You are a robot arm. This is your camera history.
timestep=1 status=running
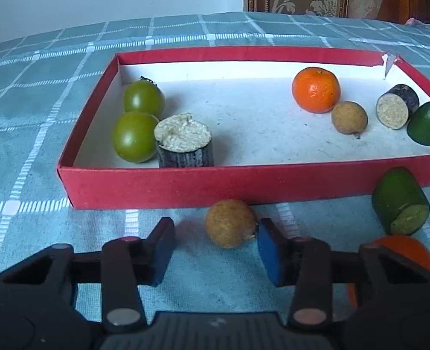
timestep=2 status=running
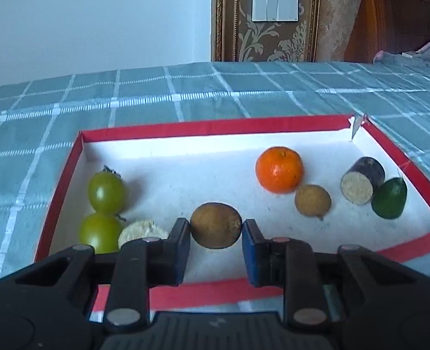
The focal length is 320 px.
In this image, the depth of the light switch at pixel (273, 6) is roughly 80.8 cm.
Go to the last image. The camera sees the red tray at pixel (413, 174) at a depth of 26.4 cm.
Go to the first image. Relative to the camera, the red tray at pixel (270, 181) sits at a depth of 17.1 cm.
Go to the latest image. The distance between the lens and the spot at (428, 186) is 24.3 cm.
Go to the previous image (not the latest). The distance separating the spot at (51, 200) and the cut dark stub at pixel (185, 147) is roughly 9.8 cm.
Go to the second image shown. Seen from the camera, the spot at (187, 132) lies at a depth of 32.0 cm.
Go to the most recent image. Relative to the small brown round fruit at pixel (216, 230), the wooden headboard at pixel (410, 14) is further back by 95.1 cm.
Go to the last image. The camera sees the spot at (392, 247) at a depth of 18.5 cm.
